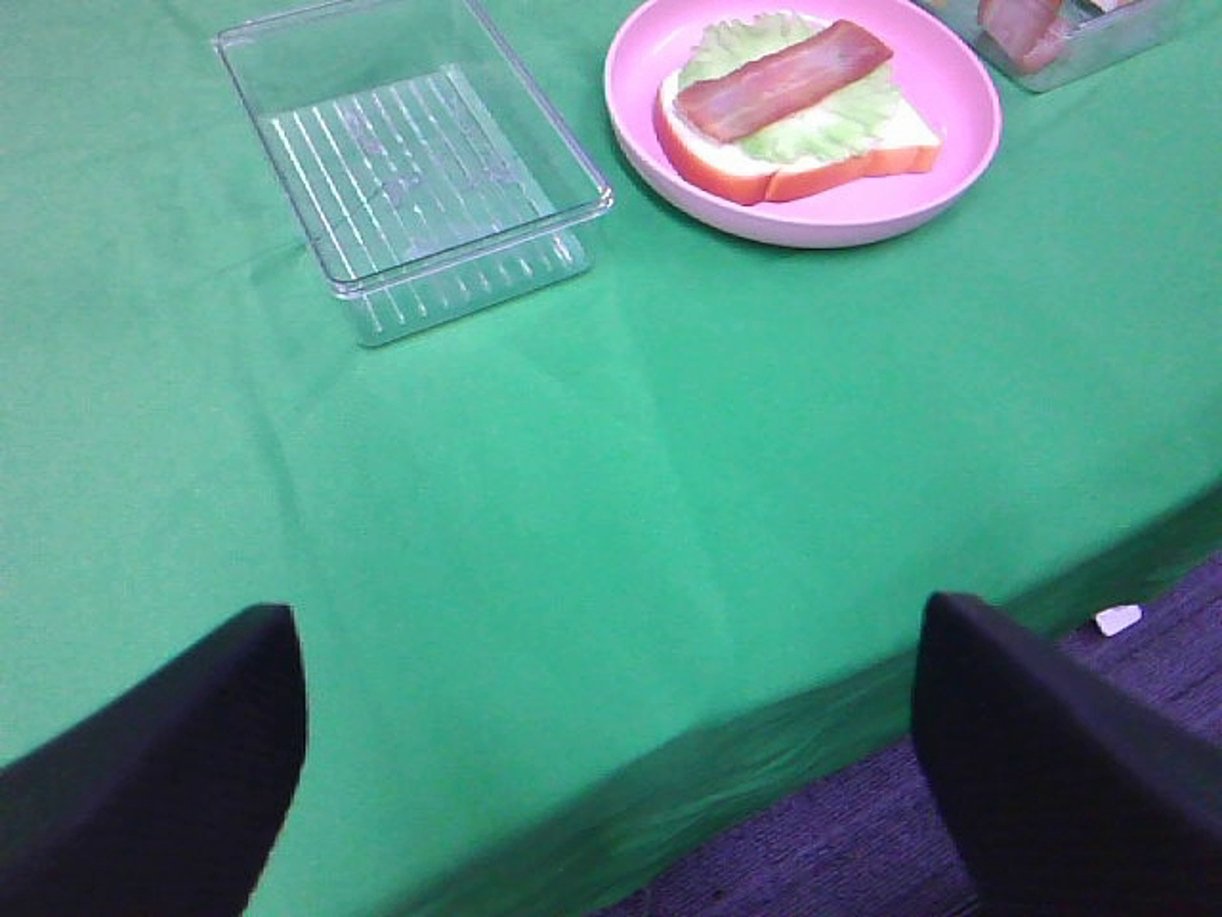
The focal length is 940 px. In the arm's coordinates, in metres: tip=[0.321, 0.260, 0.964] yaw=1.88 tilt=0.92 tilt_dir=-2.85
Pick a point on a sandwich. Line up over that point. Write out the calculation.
Sandwich: pixel (787, 106)
Spot straight below the gripper: (563, 897)
Offset right in the picture ≈ 0.104 m
Offset up in the picture ≈ 0.362 m
Picture right, in the arm's axes = (cos(yaw), sin(yaw)) = (cos(1.88), sin(1.88)) = (-0.304, 0.953)
Picture up, in the arm's axes = (-sin(yaw), cos(yaw)) = (-0.953, -0.304)
Move = offset right · picture right + offset up · picture up = 0.104 · (-0.304, 0.953) + 0.362 · (-0.953, -0.304) = (-0.377, -0.011) m
Goal = tip + move = (0.321, 0.260) + (-0.377, -0.011) = (-0.056, 0.249) m
Distance to move = √((-0.377)² + (-0.011)²) = 0.377 m
Lined up before the move (within 0.02 m)? 0.377 ≥ 0.02, so no
